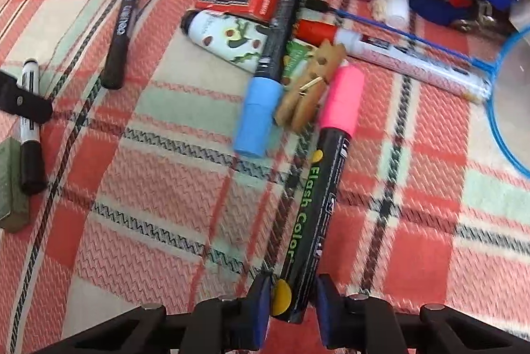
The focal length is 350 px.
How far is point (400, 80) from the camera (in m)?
0.199
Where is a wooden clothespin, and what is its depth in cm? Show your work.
Position in the image: (296, 110)
Edge pixels: (297, 78), (323, 91)
Size in pixels = √((323 - 297)² + (91 - 78)²) = 29 px
Real size ≈ 1.6 cm
Distance = focal length · real size / size in pixels = 350 · 1.6 / 29 = 19.3 cm
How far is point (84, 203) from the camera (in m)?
0.187
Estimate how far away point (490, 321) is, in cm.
15.7
